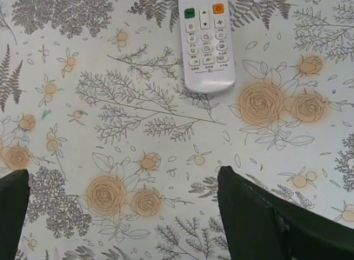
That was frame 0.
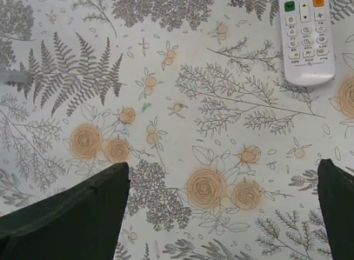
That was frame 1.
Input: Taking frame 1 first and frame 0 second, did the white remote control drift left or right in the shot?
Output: Left
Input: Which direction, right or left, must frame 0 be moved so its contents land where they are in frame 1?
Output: Right
